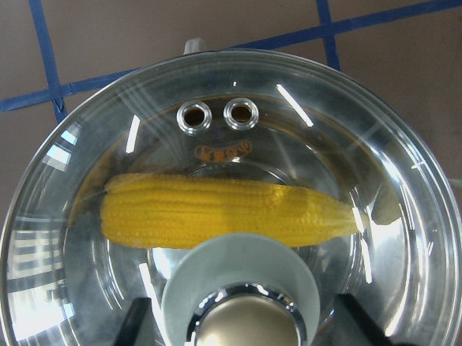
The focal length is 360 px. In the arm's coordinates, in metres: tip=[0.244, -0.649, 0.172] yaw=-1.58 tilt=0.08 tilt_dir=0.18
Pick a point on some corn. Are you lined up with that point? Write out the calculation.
Corn: at (150, 209)
Spot straight below the gripper: (241, 308)
Error right in the picture ≈ -0.053 m
Error up in the picture ≈ 0.037 m
Picture right, in the arm's axes = (cos(yaw), sin(yaw)) = (cos(-1.58), sin(-1.58)) = (-0.009, -1.000)
Picture up, in the arm's axes = (-sin(yaw), cos(yaw)) = (1.000, -0.009)
Move = error right · picture right + error up · picture up = -0.053 · (-0.009, -1.000) + 0.037 · (1.000, -0.009) = (0.037, 0.053) m
Target = tip + move = (0.244, -0.649) + (0.037, 0.053) = (0.281, -0.596) m
Distance to move = √(0.037² + 0.053²) = 0.065 m
Lined up (within 0.02 m)? 0.065 ≥ 0.02, so no
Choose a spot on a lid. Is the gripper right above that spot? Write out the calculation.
Lid: at (208, 112)
Spot straight below the gripper: (241, 308)
Error right in the picture ≈ -0.015 m
Error up in the picture ≈ 0.094 m
Picture right, in the arm's axes = (cos(yaw), sin(yaw)) = (cos(-1.58), sin(-1.58)) = (-0.009, -1.000)
Picture up, in the arm's axes = (-sin(yaw), cos(yaw)) = (1.000, -0.009)
Move = error right · picture right + error up · picture up = -0.015 · (-0.009, -1.000) + 0.094 · (1.000, -0.009) = (0.094, 0.014) m
Target = tip + move = (0.244, -0.649) + (0.094, 0.014) = (0.338, -0.635) m
Distance to move = √(0.094² + 0.014²) = 0.095 m
Lined up (within 0.02 m)? 0.095 ≥ 0.02, so no
